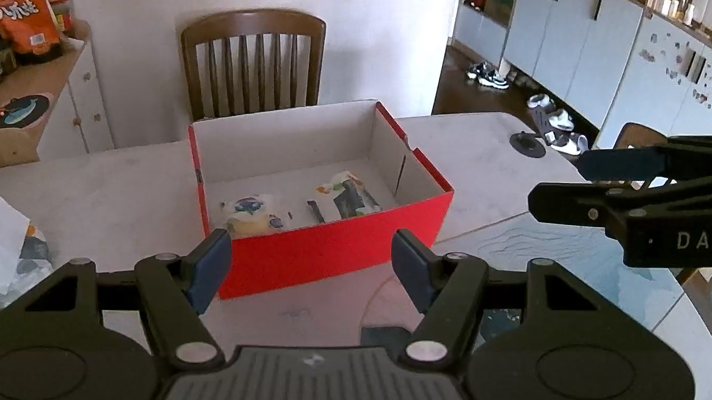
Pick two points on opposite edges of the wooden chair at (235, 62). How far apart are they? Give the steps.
Physical span ≈ 43.9 cm
Endpoints: (184, 70), (323, 51)
Span in pixels = √((323 - 184)² + (70 - 51)²) = 140 px
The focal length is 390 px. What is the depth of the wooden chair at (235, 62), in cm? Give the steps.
Distance from the camera = focal length · physical span / span in pixels = 390 · 43.9 / 140 = 122.3 cm
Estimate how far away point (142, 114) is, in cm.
125.6
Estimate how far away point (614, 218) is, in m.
0.110
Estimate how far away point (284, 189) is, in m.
0.570
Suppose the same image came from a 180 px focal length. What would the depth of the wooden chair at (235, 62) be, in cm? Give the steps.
Distance from the camera = focal length · physical span / span in pixels = 180 · 43.9 / 140 = 56.4 cm
